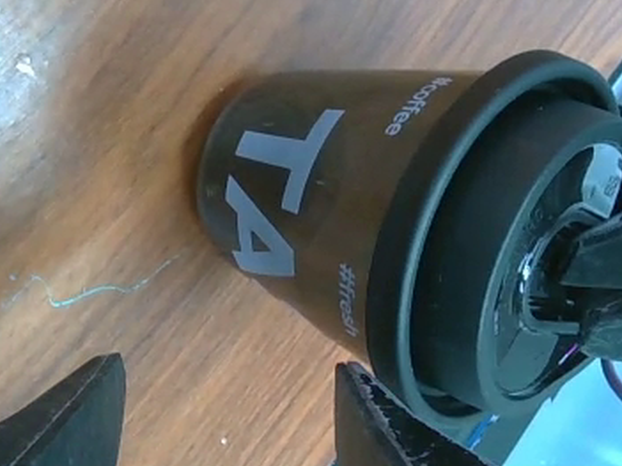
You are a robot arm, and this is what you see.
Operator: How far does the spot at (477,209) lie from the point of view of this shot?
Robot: Relative to the camera, the spot at (477,209) sits at a depth of 14 cm.
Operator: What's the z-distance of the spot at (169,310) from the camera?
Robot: The picture puts the spot at (169,310) at a depth of 22 cm.
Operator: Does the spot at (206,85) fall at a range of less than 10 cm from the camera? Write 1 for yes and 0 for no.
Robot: 0
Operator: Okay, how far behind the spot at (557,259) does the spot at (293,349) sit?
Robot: The difference in camera distance, the spot at (293,349) minus the spot at (557,259), is 12 cm.
